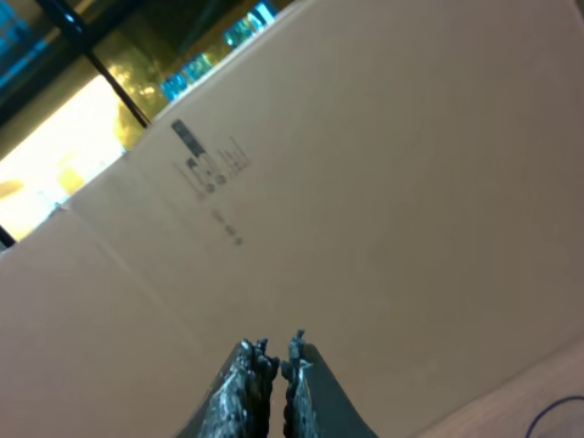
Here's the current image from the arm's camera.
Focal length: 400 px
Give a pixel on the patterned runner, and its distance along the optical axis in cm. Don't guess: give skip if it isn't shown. skip
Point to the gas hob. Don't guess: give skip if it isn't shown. skip
